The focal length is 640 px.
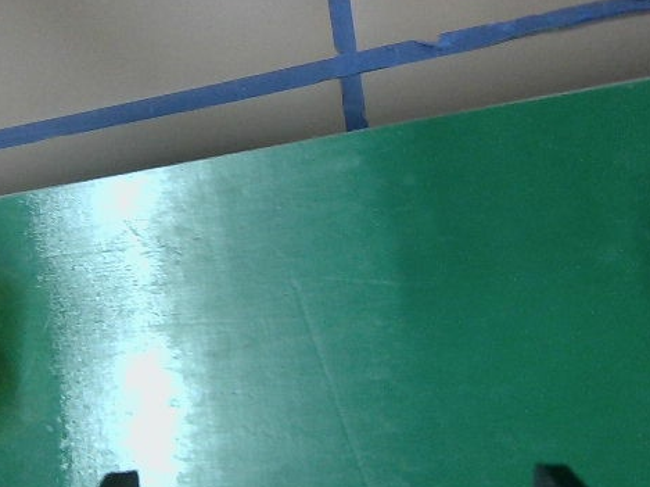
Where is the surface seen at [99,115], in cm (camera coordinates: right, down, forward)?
(-11.5, -6.5, 32.2)

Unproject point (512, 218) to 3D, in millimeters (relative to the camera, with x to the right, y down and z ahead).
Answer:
(66, -9, 230)

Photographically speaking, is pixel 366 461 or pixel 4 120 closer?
pixel 366 461

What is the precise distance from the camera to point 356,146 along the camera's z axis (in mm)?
235

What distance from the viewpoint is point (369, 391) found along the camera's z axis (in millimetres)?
241

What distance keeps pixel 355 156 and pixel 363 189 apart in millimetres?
13

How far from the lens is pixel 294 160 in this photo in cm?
24.0

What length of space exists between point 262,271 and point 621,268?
12.7cm

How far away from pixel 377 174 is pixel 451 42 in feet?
0.309

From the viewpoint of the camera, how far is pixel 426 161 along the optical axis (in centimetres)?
23.2

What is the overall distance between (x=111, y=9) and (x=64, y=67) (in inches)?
1.52

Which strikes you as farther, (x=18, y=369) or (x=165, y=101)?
(x=165, y=101)

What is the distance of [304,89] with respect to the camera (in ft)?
0.997

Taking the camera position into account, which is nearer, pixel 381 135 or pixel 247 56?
pixel 381 135

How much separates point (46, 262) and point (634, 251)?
22.4cm

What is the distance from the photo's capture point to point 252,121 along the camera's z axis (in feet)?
1.014

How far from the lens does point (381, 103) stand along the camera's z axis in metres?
0.299

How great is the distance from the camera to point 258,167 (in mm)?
242

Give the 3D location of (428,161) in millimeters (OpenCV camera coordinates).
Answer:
(37, -29, 232)

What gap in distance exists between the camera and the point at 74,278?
0.849 ft

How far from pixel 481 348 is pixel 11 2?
0.953ft
